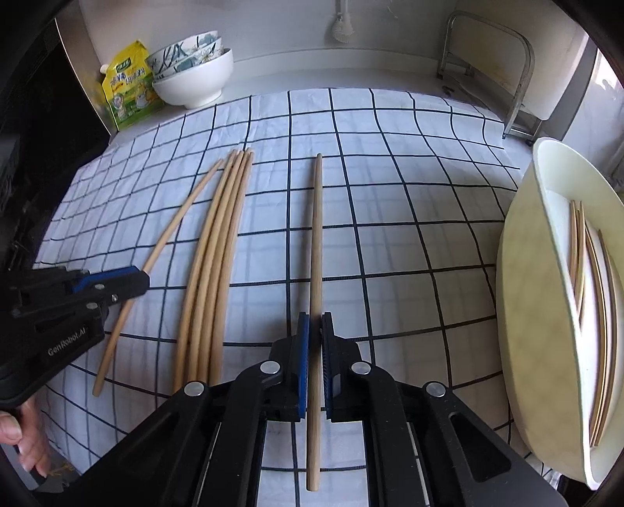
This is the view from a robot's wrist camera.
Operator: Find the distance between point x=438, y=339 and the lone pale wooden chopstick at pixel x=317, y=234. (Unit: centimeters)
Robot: Estimated: 10 centimeters.
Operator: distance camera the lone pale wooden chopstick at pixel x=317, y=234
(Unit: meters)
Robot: Somewhere near 0.16 meters.
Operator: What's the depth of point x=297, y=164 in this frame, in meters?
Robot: That's 0.20 meters.
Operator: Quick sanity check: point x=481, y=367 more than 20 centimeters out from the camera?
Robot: no
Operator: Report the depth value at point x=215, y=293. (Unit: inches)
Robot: Roughly 6 inches from the viewpoint.
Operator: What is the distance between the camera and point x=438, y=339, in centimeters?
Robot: Estimated at 13 centimeters.
